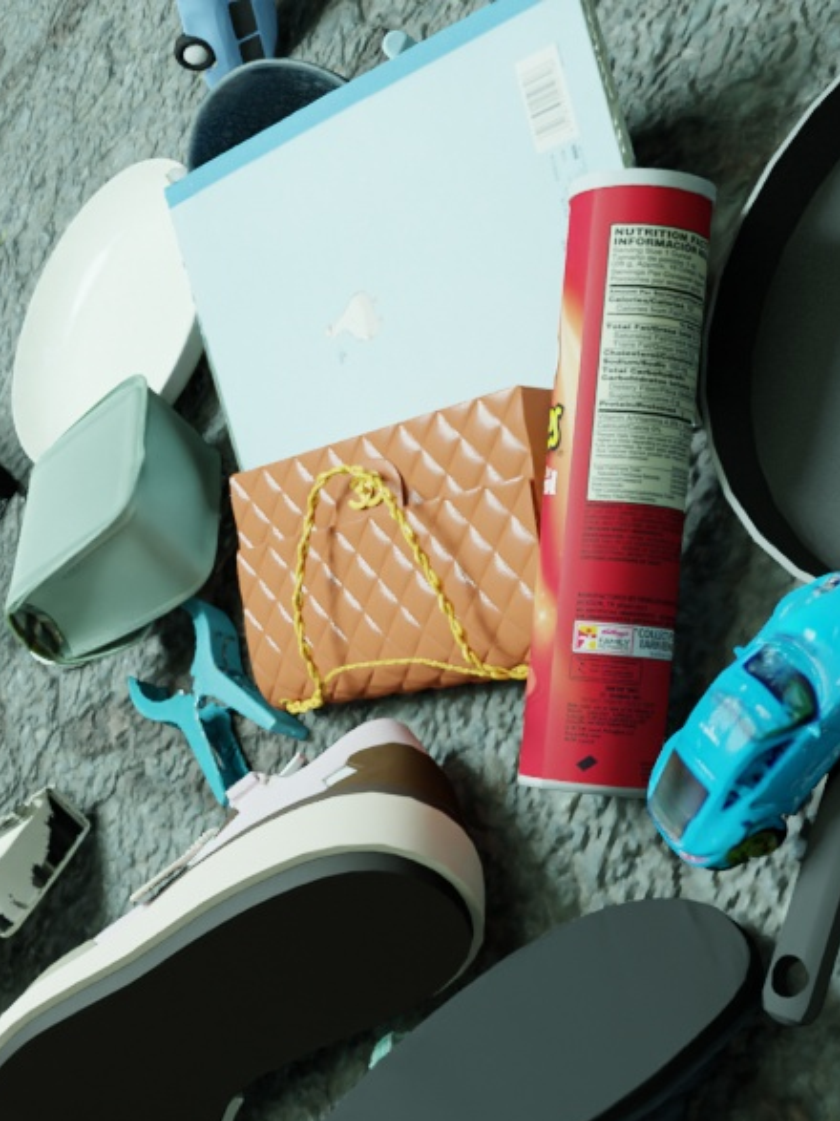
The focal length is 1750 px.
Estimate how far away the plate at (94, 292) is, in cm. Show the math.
Edge pixels: (176, 160), (34, 462)
Real span ≈ 18.6 cm
Span in pixels = sqrt((176 - 34)^2 + (462 - 160)^2) = 334 px
Distance = focal length * real span / span in pixels = 1750 * 18.6 / 334 = 97.5 cm
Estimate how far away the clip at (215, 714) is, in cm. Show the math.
Edge pixels: (187, 600), (302, 741)
Real span ≈ 8.7 cm
Span in pixels = sqrt((302 - 187)^2 + (741 - 600)^2) = 182 px
Distance = focal length * real span / span in pixels = 1750 * 8.7 / 182 = 83.7 cm
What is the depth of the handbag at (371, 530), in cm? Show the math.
Edge pixels: (545, 390), (266, 698)
Real span ≈ 17.2 cm
Span in pixels = sqrt((545 - 266)^2 + (698 - 390)^2) = 416 px
Distance = focal length * real span / span in pixels = 1750 * 17.2 / 416 = 72.4 cm
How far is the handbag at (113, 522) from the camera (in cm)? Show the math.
Edge pixels: (126, 379), (126, 644)
Real span ≈ 13.4 cm
Span in pixels = 644 - 379 = 265 px
Distance = focal length * real span / span in pixels = 1750 * 13.4 / 265 = 88.5 cm
